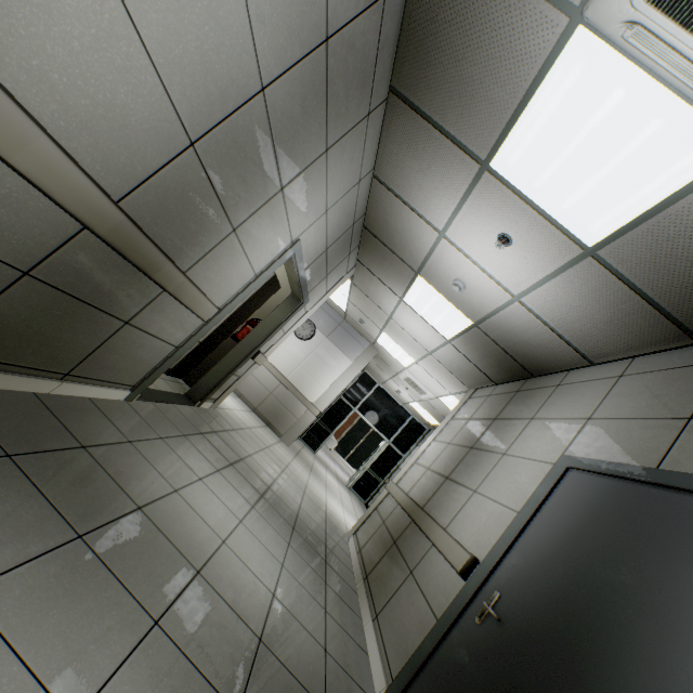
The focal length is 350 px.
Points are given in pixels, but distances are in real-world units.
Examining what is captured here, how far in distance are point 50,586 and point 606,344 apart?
13.0 feet

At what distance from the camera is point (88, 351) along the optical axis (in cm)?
227

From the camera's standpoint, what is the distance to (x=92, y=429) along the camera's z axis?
2.29 metres

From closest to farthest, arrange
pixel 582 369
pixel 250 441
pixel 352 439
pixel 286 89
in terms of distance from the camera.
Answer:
pixel 286 89 < pixel 582 369 < pixel 250 441 < pixel 352 439

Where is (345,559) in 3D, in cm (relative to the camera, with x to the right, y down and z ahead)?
(-1, 277, 451)

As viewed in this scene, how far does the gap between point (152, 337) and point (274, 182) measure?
1.52m

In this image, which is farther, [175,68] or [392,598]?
[392,598]

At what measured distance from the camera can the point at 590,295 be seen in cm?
282

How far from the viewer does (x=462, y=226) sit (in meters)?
3.30

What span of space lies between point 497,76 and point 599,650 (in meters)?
3.04

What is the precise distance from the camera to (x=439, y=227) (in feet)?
11.7

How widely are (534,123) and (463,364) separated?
3.99 metres

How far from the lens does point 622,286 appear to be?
255 cm

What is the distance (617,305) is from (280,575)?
11.1 feet

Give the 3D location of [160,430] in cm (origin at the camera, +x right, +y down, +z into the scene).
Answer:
(-170, 77, 317)

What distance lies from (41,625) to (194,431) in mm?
2838

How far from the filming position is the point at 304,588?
113 inches

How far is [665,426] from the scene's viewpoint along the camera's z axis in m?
2.17

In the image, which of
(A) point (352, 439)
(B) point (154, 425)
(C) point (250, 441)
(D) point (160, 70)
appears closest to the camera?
(D) point (160, 70)

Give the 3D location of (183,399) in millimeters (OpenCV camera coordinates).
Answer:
(-2104, 678, 4473)

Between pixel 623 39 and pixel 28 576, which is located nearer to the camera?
pixel 28 576

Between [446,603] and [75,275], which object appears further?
[446,603]

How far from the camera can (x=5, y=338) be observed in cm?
172
